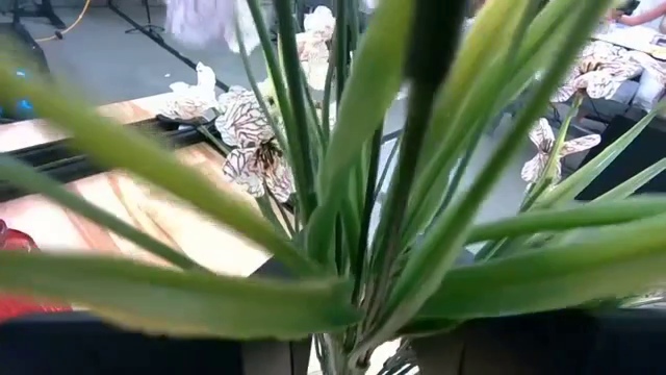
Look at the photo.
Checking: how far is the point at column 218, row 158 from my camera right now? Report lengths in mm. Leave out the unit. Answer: 516
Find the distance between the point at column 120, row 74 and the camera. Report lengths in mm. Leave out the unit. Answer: 2530
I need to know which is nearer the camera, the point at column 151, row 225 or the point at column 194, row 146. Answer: point at column 151, row 225
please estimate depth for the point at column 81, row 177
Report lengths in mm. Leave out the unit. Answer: 436
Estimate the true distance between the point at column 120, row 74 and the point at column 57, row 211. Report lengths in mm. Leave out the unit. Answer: 2642
